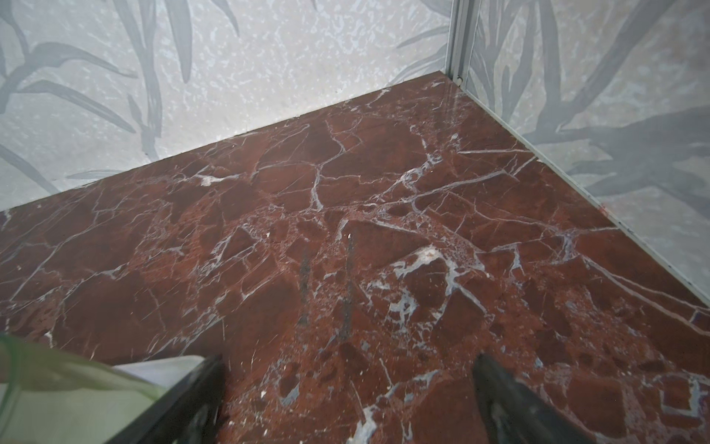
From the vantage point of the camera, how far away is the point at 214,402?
8.8 centimetres

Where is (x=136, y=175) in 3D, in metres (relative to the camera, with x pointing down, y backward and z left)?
(-0.080, -0.442, 0.372)

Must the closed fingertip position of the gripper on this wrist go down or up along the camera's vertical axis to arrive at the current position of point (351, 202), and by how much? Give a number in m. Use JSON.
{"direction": "up", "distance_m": 0.076}

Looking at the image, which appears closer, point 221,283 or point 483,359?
point 483,359

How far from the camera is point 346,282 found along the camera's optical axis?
255 millimetres

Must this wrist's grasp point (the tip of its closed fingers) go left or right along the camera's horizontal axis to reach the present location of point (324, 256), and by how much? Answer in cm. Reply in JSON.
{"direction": "left", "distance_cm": 2.5}

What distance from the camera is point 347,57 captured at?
449mm

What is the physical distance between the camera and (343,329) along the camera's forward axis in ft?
0.75

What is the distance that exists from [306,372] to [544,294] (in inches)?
8.48

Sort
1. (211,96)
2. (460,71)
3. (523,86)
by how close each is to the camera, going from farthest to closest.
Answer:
(460,71) → (211,96) → (523,86)

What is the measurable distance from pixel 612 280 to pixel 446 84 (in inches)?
13.88

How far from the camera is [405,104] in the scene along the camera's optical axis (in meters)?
0.42

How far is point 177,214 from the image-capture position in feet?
1.19

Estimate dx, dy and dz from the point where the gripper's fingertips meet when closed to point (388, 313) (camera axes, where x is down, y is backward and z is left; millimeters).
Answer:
(27, -134, -38)

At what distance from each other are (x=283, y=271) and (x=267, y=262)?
0.03m

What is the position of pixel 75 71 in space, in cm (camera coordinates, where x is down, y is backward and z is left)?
(-21.5, -37.8, 41.0)

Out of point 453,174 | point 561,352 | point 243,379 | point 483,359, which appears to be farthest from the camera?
point 453,174

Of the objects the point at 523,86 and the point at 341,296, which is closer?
the point at 341,296

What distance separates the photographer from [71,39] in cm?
35.3

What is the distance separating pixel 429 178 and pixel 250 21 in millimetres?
355

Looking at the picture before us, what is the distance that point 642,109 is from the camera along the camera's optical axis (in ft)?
0.80

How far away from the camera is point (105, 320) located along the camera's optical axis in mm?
279

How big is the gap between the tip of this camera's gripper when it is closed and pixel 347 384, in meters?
0.13

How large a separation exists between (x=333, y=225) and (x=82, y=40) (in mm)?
442

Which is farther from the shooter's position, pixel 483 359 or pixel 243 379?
pixel 243 379

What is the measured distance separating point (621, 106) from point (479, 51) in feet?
0.81

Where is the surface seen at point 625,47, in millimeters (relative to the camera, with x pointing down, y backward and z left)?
(-161, -245, -275)
